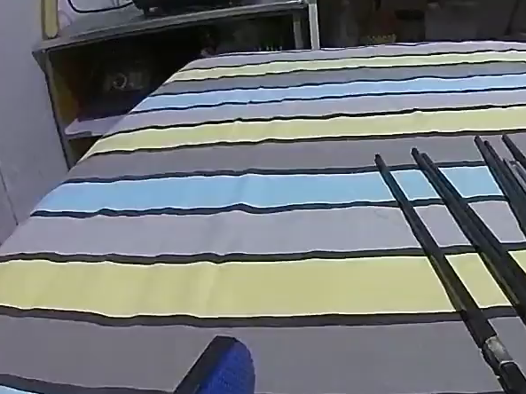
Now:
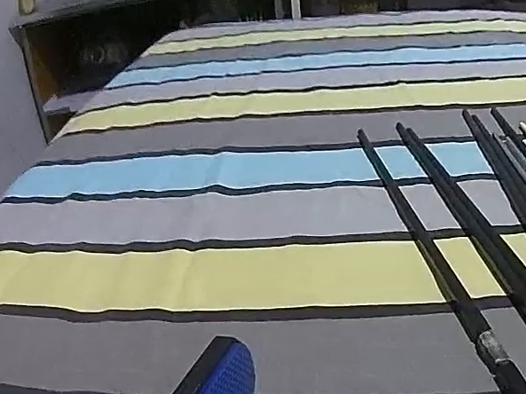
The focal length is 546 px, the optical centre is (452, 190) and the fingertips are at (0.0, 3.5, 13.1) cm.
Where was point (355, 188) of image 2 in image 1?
[372, 208]
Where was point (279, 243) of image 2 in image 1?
[300, 257]
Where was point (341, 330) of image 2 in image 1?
[357, 336]
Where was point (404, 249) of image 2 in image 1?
[417, 264]
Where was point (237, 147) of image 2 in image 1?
[260, 169]
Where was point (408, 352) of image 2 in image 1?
[419, 356]
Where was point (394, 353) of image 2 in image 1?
[405, 356]
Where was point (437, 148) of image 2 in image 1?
[450, 172]
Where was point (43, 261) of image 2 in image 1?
[74, 270]
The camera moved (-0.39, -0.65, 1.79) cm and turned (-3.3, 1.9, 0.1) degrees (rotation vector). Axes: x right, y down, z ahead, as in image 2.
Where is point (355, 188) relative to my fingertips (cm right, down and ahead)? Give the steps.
Same point in image 1: (372, 208)
Lens distortion: small
With the camera's turn undone = (372, 208) rotated by (3.3, -1.9, -0.1) degrees = (353, 177)
Shift in y = 177 - 188 = -11 px
Pixels from centre = 177 - 190 = -13 px
Depth = (focal length * move down - pixels from centre * move ahead) / shift = (546 * (-0.65) - (-13) * 1.79) / (-11) = (-354.9 - (-23.27)) / (-11) = -331.63 / (-11) = 30.1 cm
Right of the camera = (x - centre x) * depth / focal length = (355 - 452) * 30.1 / 546 = -5.3 cm
Down from the camera = (y - centre y) * depth / focal length = (188 - 190) * 30.1 / 546 = -0.1 cm
From the fingertips = (right, down, depth) - fingertips = (-5.3, -0.1, 30.1) - (0.0, 3.5, 13.1) = (-5.3, -3.6, 17.0) cm
Would the fingertips close on that exact spot? no
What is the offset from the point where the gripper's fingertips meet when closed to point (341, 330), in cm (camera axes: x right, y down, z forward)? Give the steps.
Same point in image 1: (357, 336)
Lens distortion: small
With the camera's turn undone = (357, 336) rotated by (3.3, -1.9, -0.1) degrees = (340, 304)
Shift in y = 304 - 330 = -26 px
Pixels from centre = 304 - 190 = 114 px
Depth = (focal length * move down - pixels from centre * move ahead) / shift = (546 * (-0.65) - 114 * 1.79) / (-26) = (-354.9 - 204.06) / (-26) = -558.96 / (-26) = 21.5 cm
Right of the camera ~ -4.5 cm
Down from the camera ~ 5.7 cm
From the fingertips = (right, down, depth) - fingertips = (-4.5, 5.7, 21.5) - (0.0, 3.5, 13.1) = (-4.5, 2.2, 8.4) cm
Would the fingertips close on that exact spot? no
